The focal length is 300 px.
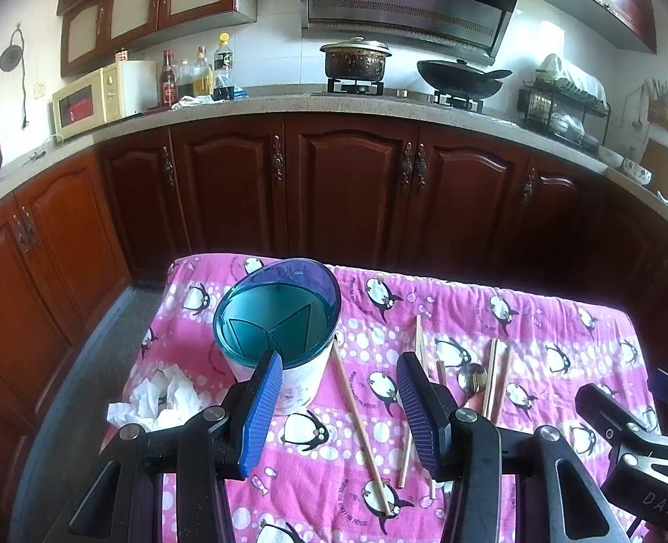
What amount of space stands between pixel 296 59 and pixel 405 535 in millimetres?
1548

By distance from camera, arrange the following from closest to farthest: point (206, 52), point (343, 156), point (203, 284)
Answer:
point (203, 284) < point (343, 156) < point (206, 52)

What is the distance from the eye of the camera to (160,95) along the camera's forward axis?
36.75 inches

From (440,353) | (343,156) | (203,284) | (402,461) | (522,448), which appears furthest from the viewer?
(343,156)

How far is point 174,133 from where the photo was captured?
2.618 ft

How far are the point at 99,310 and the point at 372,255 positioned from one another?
1.152 m

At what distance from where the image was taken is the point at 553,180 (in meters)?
0.799

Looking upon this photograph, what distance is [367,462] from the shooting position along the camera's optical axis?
258 millimetres

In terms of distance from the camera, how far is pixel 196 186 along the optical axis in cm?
91.6

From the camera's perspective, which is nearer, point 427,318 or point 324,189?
point 427,318

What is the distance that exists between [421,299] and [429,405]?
33.8cm

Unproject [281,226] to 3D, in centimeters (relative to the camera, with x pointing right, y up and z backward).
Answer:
(-18.0, 15.5, -100.3)

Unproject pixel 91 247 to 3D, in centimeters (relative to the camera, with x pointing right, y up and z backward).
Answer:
(-96.4, 11.2, -87.8)

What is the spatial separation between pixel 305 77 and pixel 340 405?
4.439ft

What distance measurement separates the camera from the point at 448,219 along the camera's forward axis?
0.940 metres

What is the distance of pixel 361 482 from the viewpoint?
0.785 feet

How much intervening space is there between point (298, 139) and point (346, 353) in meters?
0.681

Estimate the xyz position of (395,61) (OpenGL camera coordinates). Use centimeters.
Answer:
(27.2, 96.4, -107.5)

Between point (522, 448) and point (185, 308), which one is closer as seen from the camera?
point (522, 448)

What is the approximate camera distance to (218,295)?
414 millimetres

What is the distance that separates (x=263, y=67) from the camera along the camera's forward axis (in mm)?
1119

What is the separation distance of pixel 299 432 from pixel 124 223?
117.2 centimetres

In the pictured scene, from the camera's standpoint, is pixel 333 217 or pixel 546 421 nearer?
pixel 546 421
